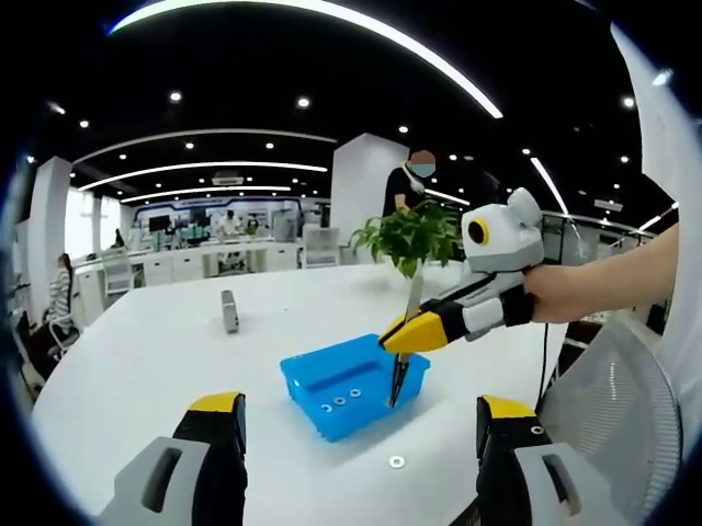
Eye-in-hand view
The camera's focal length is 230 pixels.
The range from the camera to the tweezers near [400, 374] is 18.4 cm.
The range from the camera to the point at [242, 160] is 383.9 cm.
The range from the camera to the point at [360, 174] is 305.0 cm.
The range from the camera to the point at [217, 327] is 46.1 cm.
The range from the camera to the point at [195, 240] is 404.7 cm.
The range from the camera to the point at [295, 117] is 264.6 cm.
